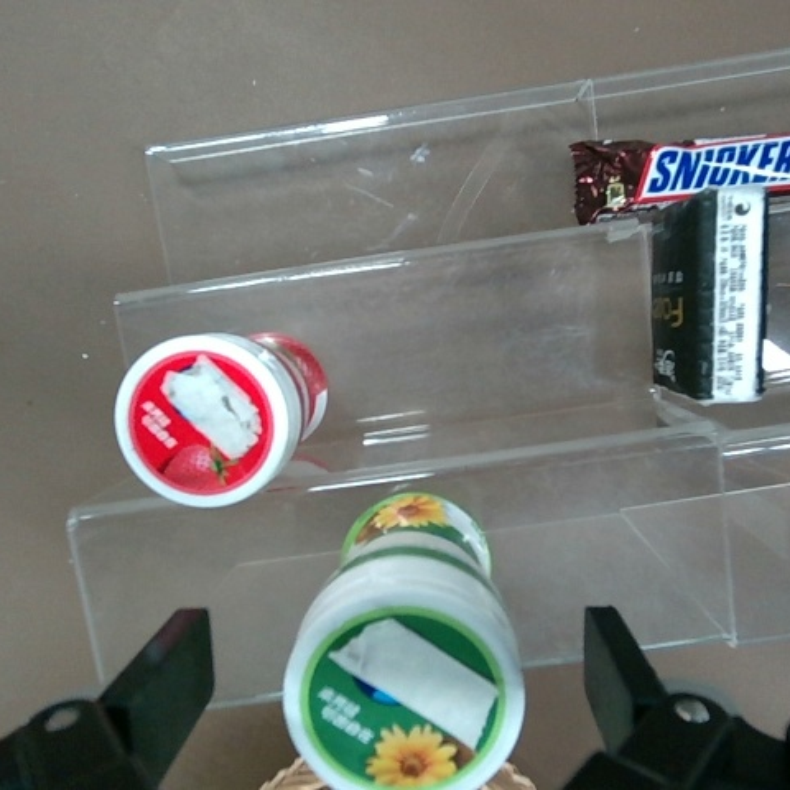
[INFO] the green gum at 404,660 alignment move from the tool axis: right 0.2 cm, down 0.1 cm
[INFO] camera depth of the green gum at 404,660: 13.6 cm
